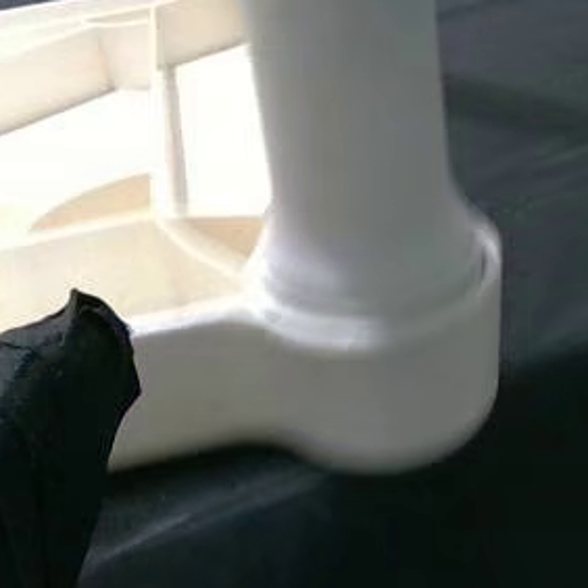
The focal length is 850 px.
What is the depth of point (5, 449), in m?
0.071
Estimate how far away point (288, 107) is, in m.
0.156
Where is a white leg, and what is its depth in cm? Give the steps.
Position in the image: (347, 161)
Edges: (248, 30), (432, 7)
Apparent size = sqrt((432 - 248)^2 + (30 - 7)^2) = 185 px
Actual size: about 3.3 cm
Depth = focal length * actual size / apparent size = 850 * 3.3 / 185 = 15.2 cm
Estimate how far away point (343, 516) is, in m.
0.183
